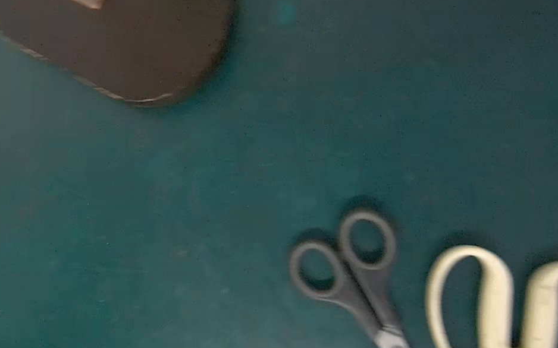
(1) How far into the scene is the spot at pixel (44,166), counting from the camera? Use a full sentence.
Solution: The spot at pixel (44,166) appears at a camera distance of 28.1 centimeters.
(2) how far the spot at pixel (200,297) from the spot at pixel (44,166)
Use a full sentence.
Solution: The distance separating the spot at pixel (200,297) and the spot at pixel (44,166) is roughly 15.5 centimeters.
(3) Please determine how far apart the spot at pixel (470,322) and the spot at pixel (541,331) are. Use a full sentence.
Solution: The segment joining the spot at pixel (470,322) and the spot at pixel (541,331) has a length of 2.9 centimeters.
